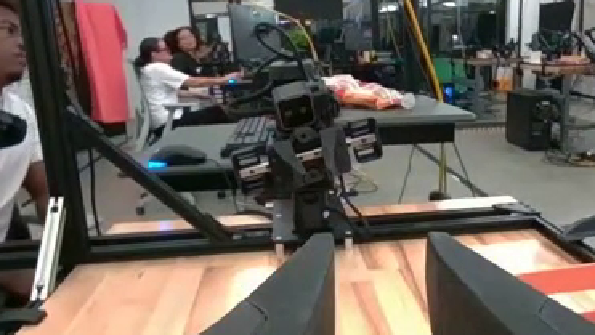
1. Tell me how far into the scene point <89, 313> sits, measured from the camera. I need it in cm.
66.2 cm
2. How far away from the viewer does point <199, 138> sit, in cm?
131.9 cm
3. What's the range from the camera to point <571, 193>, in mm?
3412 mm
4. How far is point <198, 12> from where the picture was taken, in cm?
546.2 cm
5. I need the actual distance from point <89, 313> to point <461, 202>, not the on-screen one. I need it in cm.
64.2 cm
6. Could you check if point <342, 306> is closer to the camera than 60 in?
Yes
